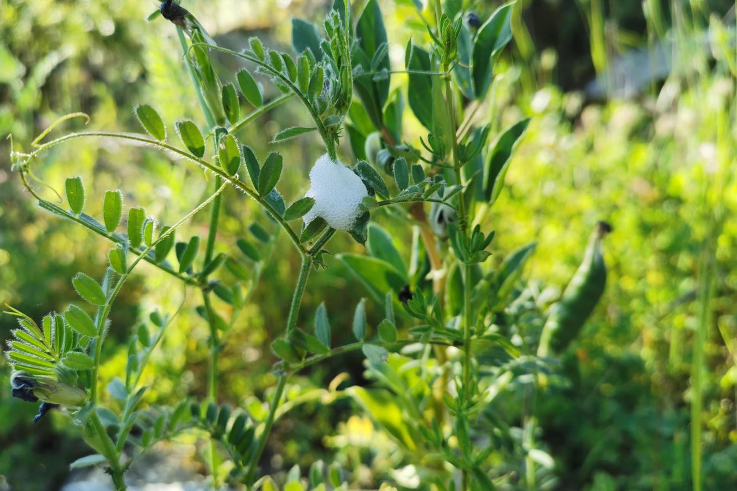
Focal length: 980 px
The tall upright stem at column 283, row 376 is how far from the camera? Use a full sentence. In this image, the depth of the tall upright stem at column 283, row 376 is roughly 236 millimetres.
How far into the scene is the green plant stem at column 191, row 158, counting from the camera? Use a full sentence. The estimated depth of the green plant stem at column 191, row 158 from the camera is 204 millimetres.
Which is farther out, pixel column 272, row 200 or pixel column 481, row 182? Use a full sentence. Of pixel column 272, row 200 and pixel column 481, row 182, the more distant from the viewpoint is pixel column 481, row 182.
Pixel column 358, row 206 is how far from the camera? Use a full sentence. From the lens, pixel column 358, row 206 is about 207 millimetres away.
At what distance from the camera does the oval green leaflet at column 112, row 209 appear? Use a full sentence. The depth of the oval green leaflet at column 112, row 209 is 215 millimetres.
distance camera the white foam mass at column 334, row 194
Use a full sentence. From the lens, the white foam mass at column 334, row 194 is about 210 millimetres away.
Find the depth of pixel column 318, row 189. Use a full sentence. Looking through the camera, pixel column 318, row 189 is about 212 millimetres away.
